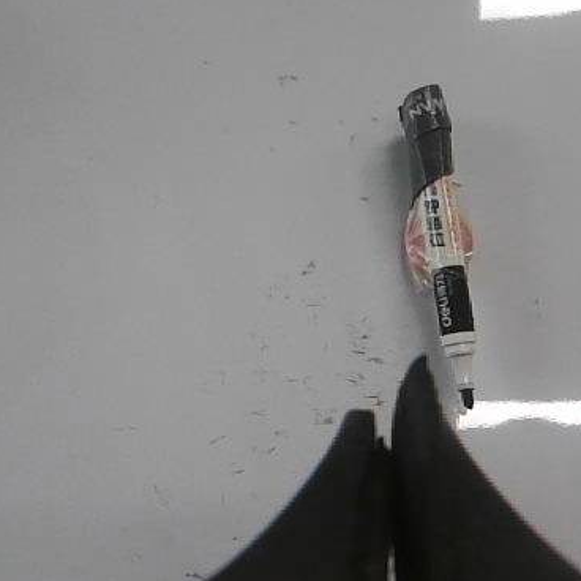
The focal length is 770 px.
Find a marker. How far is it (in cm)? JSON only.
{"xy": [436, 239], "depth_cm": 32.2}
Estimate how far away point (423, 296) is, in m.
0.342
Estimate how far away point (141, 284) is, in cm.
34.6
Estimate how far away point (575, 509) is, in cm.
32.1
